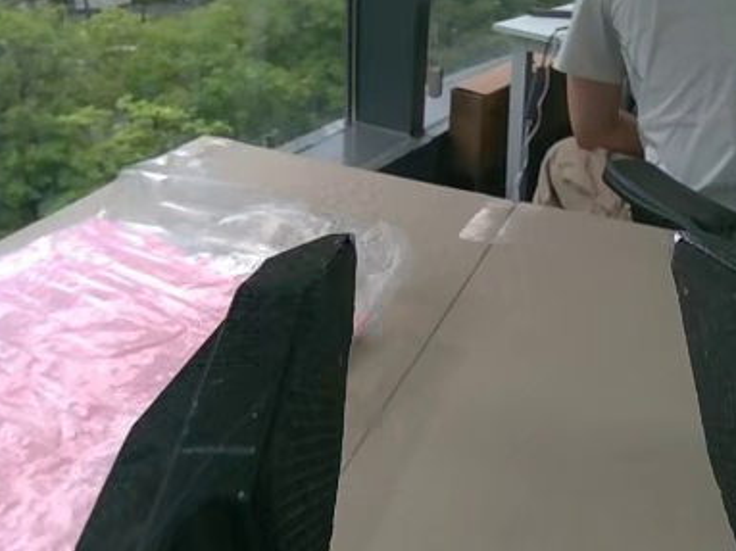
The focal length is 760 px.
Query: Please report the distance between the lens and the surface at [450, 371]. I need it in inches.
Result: Roughly 20.2 in.
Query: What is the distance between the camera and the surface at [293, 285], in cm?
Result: Its depth is about 8.2 cm.
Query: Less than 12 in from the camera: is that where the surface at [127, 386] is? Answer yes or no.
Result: no
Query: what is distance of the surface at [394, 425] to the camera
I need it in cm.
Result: 46.8 cm from the camera.
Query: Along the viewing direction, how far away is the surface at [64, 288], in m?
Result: I'd say 0.537 m.
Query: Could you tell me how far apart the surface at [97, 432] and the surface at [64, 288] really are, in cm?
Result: It comes to 14.4 cm.
